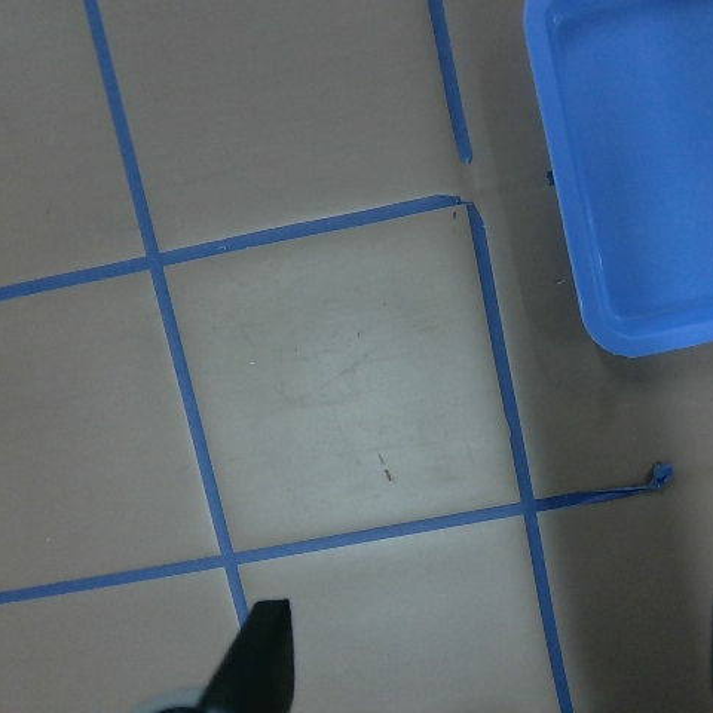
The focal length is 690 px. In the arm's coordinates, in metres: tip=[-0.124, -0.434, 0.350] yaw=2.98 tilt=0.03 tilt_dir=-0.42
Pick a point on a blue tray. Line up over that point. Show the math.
Blue tray: pixel (661, 92)
Going straight down, the gripper lands at: (487, 385)
Gap right in the image ≈ 0.126 m
Gap up in the image ≈ 0.205 m
Image right, in the arm's axes = (cos(yaw), sin(yaw)) = (cos(2.98), sin(2.98)) = (-0.987, 0.161)
Image up, in the arm's axes = (-sin(yaw), cos(yaw)) = (-0.161, -0.987)
Move = gap right × image right + gap up × image up = 0.126 × (-0.987, 0.161) + 0.205 × (-0.161, -0.987) = (-0.157, -0.182) m
Goal = tip + move = (-0.124, -0.434) + (-0.157, -0.182) = (-0.281, -0.616) m
Length of the move = √((-0.157)² + (-0.182)²) = 0.240 m
Lined up already (within 0.02 m)? 0.240 ≥ 0.02, so no
